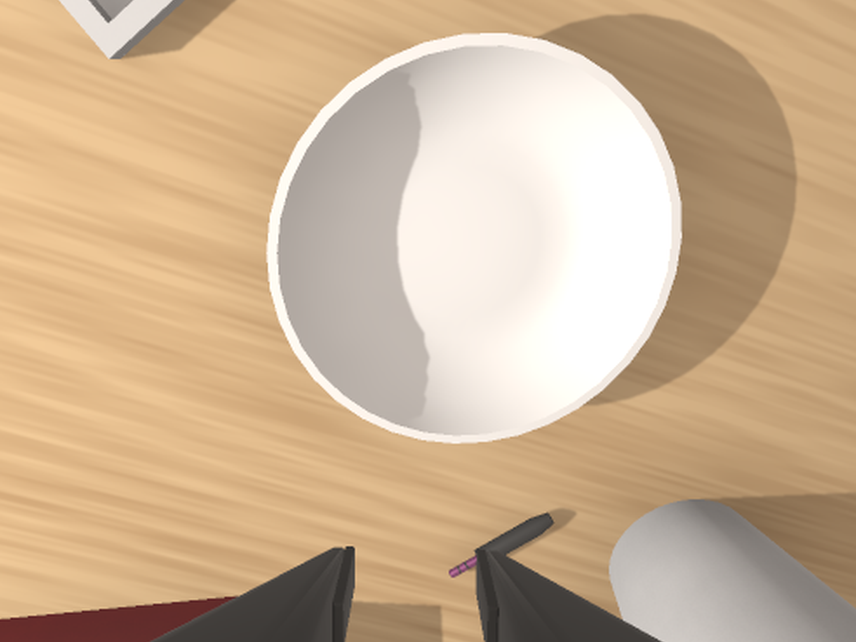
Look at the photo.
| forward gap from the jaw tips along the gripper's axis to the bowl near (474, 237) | 88mm |
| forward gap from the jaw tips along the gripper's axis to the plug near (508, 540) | 117mm |
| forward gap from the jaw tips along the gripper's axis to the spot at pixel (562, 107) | 71mm |
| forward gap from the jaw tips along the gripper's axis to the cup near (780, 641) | 47mm |
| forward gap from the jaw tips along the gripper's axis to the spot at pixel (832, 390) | 122mm |
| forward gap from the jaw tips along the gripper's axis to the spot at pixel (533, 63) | 61mm |
